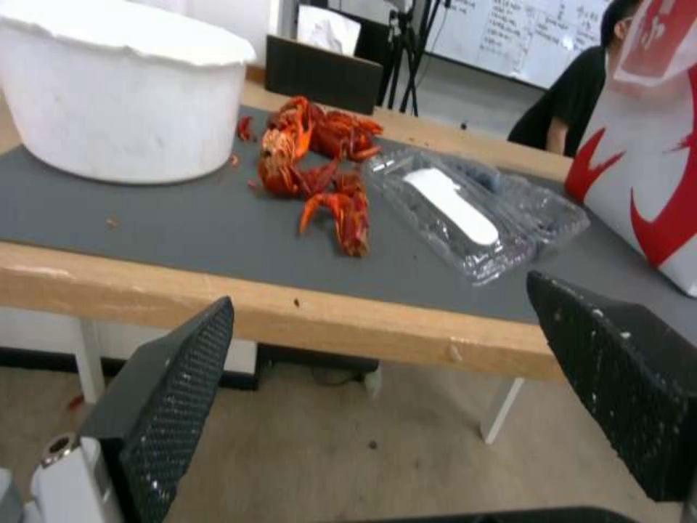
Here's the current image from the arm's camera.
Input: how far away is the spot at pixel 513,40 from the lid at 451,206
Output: Roughly 2.796 meters in a straight line.
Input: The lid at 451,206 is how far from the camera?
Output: Its depth is about 0.376 meters.
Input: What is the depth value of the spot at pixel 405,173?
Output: Somewhere near 0.452 meters.
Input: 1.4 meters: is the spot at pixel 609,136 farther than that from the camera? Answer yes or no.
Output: No.
